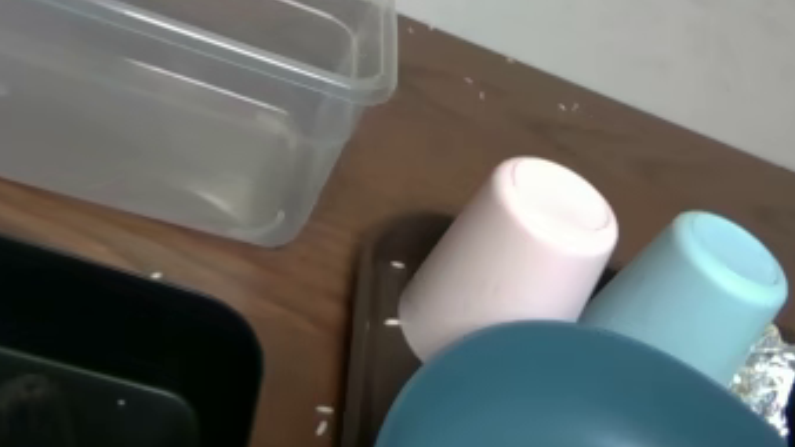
Hey, the gripper's getting a bit close to the blue cup — which way should it scoot sideways to line up? -> right
The brown serving tray located at (382,361) doesn't move. Which way, right or left, does the blue cup need to travel in the image to reach it? -> left
